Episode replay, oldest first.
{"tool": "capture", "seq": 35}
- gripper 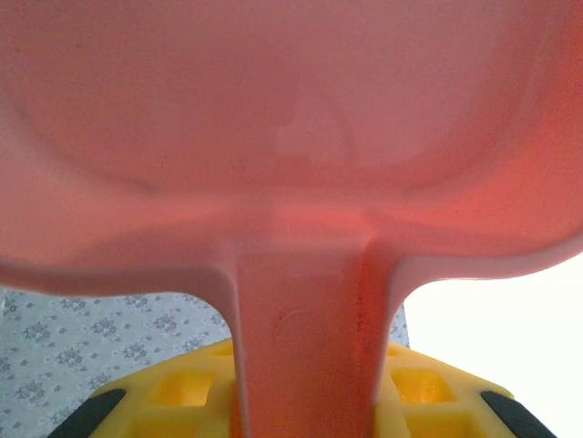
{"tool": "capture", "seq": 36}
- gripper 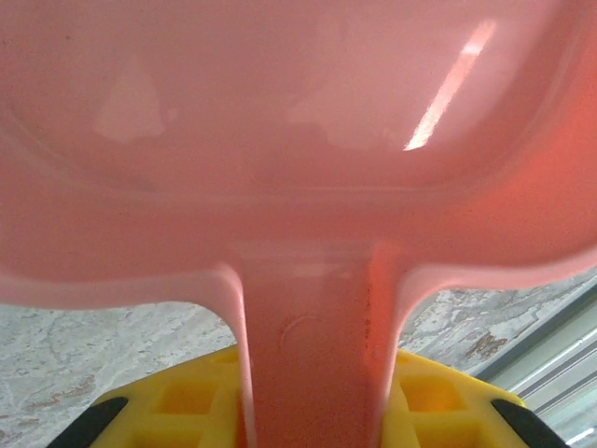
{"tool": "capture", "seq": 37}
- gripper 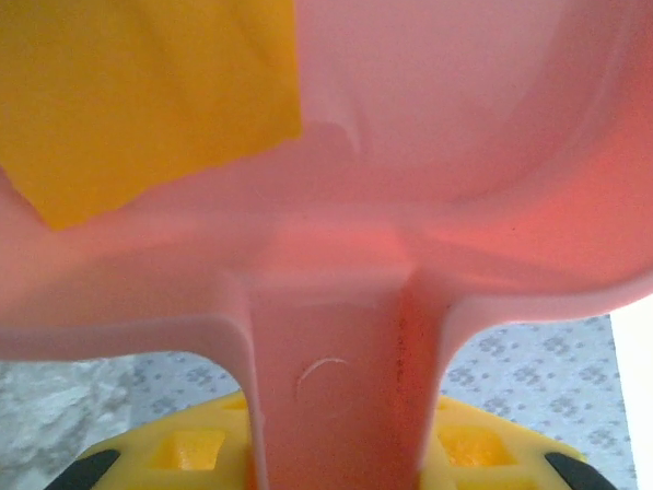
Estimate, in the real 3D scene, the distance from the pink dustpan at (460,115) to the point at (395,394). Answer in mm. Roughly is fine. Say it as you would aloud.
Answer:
Fifty-four millimetres
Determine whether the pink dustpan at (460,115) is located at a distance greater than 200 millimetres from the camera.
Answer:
No
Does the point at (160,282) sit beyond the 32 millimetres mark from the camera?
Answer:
Yes
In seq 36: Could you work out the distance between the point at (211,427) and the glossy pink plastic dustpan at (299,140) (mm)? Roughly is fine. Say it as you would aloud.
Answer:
Sixty millimetres
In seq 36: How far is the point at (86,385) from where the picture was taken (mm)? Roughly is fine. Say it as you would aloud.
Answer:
One hundred forty-seven millimetres
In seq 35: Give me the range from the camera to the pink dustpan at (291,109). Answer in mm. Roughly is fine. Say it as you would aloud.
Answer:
Eighty-two millimetres
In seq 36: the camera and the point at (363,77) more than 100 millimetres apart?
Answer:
No
